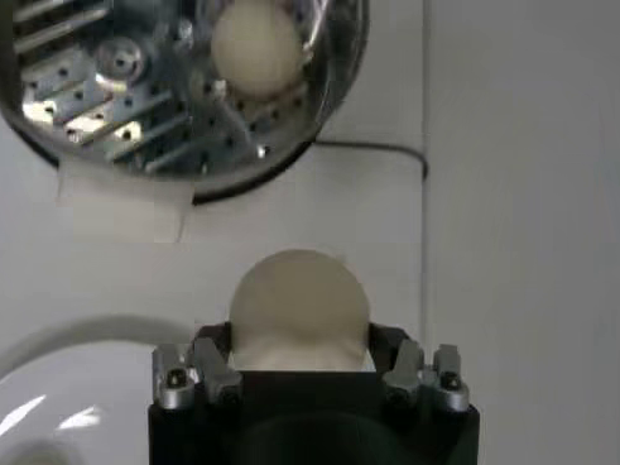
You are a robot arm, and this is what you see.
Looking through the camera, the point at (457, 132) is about 0.615m away.
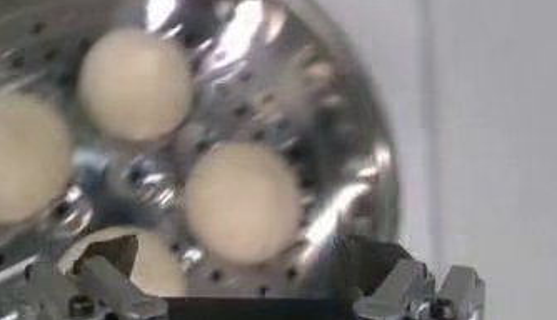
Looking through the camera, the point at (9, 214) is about 0.286m away.
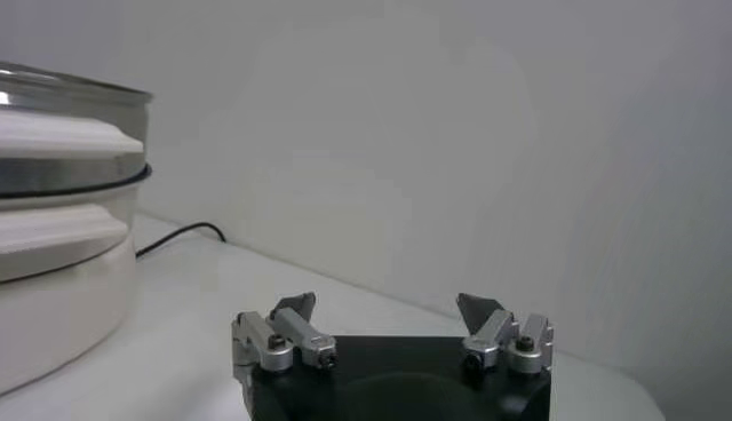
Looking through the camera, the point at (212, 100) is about 0.602m away.
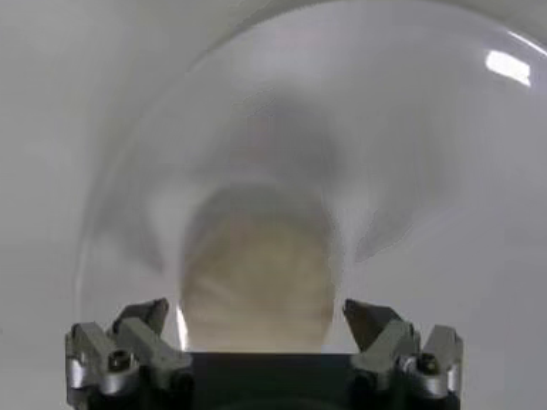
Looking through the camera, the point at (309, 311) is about 0.261m away.
